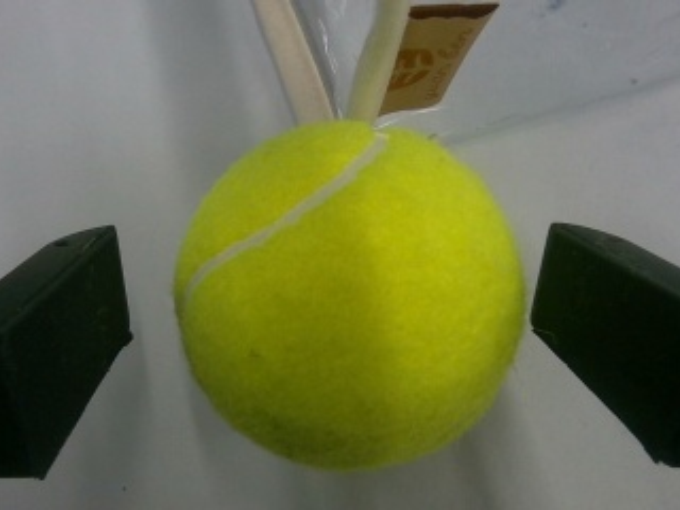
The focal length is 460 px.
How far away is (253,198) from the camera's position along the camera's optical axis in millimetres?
71

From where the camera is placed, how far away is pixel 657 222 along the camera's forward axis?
136mm

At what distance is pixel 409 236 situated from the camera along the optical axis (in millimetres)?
67

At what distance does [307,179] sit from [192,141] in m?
0.08

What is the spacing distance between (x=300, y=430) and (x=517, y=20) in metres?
0.14

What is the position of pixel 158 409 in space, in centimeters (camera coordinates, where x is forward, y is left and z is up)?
(11.7, 4.8, -4.1)

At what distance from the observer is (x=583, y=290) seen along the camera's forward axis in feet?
0.28

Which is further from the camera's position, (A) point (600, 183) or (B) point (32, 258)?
(A) point (600, 183)

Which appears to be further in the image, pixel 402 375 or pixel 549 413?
pixel 549 413

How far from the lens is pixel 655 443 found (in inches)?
2.92

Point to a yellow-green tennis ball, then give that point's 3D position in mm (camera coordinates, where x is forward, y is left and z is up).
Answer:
[351,298], at (65, -1, -6)

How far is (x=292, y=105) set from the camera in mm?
135

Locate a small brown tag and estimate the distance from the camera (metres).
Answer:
[432, 47], 0.089 metres

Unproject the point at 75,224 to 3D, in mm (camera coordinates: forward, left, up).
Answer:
(126, 76, 9)

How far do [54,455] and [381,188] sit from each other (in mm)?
64

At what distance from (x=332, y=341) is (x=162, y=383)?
74 millimetres

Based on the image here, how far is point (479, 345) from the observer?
70mm

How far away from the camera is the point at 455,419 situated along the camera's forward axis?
0.238 feet

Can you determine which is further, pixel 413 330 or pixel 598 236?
pixel 598 236
